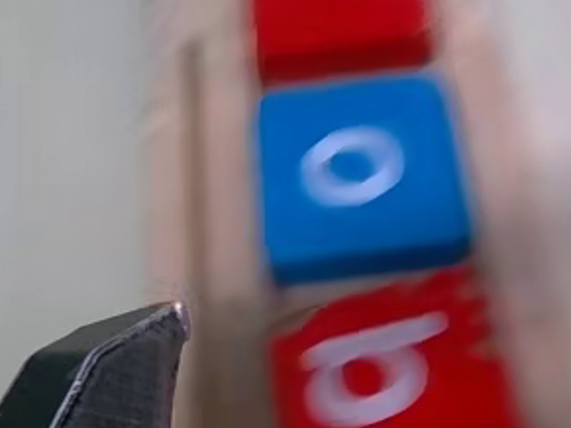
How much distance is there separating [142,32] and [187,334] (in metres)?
0.06

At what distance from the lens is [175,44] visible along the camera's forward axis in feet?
0.46

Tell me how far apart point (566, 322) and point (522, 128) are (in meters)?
0.03

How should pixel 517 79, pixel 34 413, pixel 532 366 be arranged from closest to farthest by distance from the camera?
pixel 34 413, pixel 532 366, pixel 517 79

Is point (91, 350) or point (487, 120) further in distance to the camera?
point (487, 120)

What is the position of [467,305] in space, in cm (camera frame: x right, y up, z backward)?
(2.5, -1.2, -10.4)

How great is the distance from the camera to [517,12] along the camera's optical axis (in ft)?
0.45

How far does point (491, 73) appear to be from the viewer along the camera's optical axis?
0.424 feet

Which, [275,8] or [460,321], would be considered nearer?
[460,321]

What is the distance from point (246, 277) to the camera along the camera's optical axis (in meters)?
0.12

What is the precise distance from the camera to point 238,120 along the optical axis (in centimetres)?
12.9

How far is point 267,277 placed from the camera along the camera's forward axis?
0.11m

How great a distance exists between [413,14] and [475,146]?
0.085 feet

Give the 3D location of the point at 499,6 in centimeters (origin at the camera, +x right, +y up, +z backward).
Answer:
(3.8, 3.7, -13.8)

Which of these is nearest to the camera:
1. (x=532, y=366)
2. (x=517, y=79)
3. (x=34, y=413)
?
(x=34, y=413)

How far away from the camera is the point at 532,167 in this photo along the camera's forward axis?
4.74 inches

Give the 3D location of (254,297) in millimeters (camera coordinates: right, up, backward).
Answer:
(-4, -12, -114)

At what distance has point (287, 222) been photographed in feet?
0.38

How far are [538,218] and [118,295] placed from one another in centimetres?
6.5

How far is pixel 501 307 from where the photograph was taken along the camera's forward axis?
0.11 m

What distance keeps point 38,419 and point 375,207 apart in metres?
0.06

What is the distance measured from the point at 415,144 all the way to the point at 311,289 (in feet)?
0.09

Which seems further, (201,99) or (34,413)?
(201,99)
